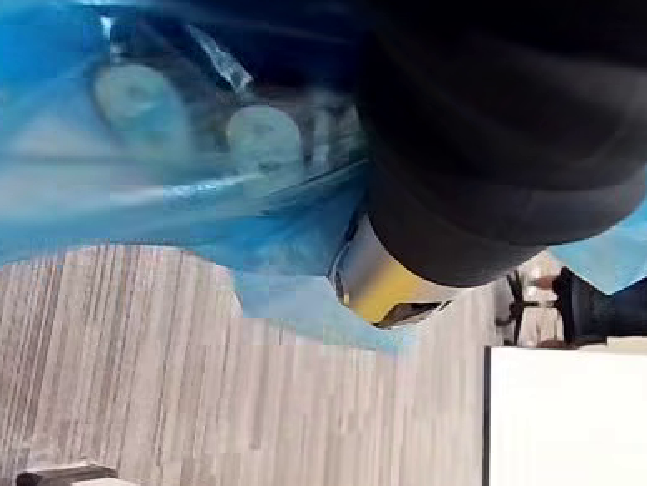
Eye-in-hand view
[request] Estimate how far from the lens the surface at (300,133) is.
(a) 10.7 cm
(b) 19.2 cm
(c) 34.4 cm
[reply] a
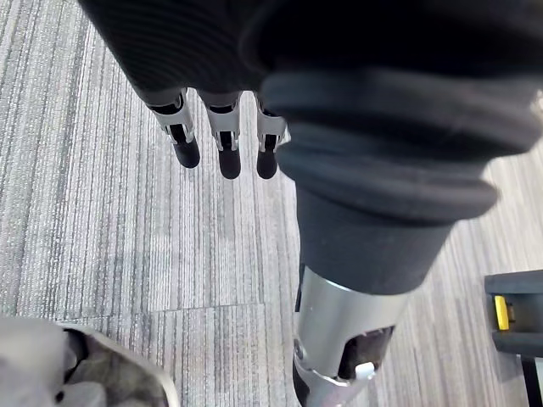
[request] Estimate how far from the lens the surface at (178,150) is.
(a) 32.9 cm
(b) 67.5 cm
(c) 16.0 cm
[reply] c
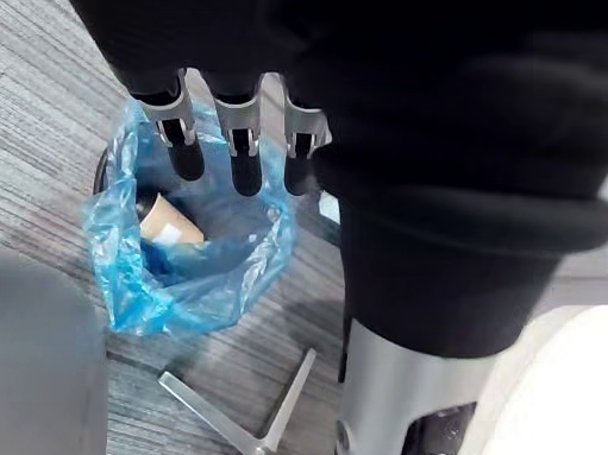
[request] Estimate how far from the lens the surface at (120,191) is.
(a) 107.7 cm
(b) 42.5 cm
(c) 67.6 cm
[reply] b
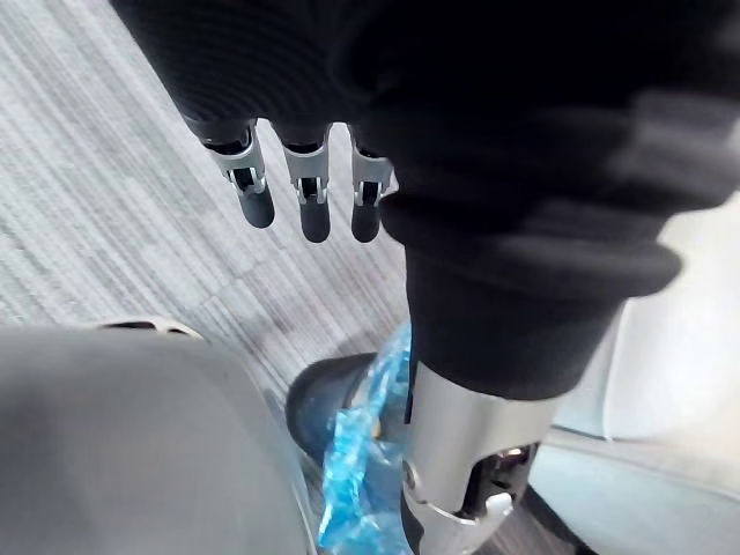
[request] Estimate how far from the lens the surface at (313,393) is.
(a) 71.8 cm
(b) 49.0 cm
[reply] b
